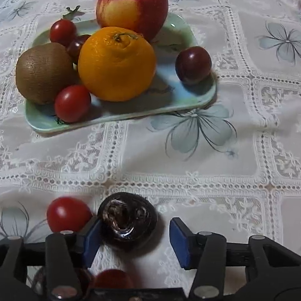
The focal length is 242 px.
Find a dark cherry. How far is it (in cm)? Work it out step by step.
Position in the image: (127, 221)
Edges: (98, 211), (154, 230)
Apparent size = sqrt((154 - 98)**2 + (230 - 211)**2) = 59 px
Real size ~ 3.9 cm
Depth = focal length * real size / apparent size = 242 * 3.9 / 59 = 16.0 cm
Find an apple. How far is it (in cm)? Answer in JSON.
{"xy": [132, 5], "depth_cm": 18.9}
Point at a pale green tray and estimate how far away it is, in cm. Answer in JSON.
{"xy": [199, 99], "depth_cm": 22.5}
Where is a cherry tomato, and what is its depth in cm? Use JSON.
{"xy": [67, 214], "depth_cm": 15.8}
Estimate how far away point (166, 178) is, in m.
0.191
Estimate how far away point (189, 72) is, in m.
0.213
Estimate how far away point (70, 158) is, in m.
0.197
